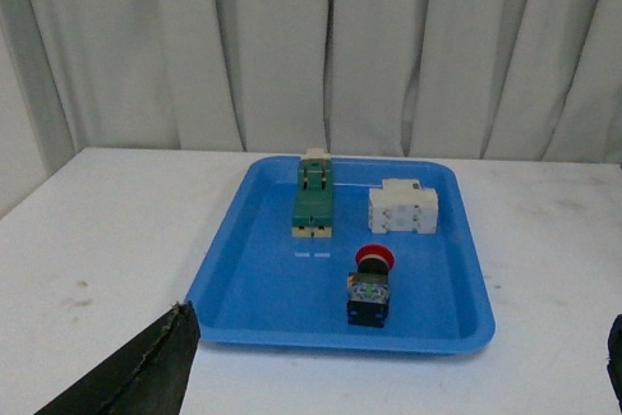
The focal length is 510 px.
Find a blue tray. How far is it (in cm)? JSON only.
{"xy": [261, 296], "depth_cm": 48.6}
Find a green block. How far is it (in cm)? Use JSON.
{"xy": [312, 207], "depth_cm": 57.2}
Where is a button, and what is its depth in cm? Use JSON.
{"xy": [372, 286], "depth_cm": 45.4}
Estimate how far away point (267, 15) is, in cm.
61.7
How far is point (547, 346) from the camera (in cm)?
43.8
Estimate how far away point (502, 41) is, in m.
0.643
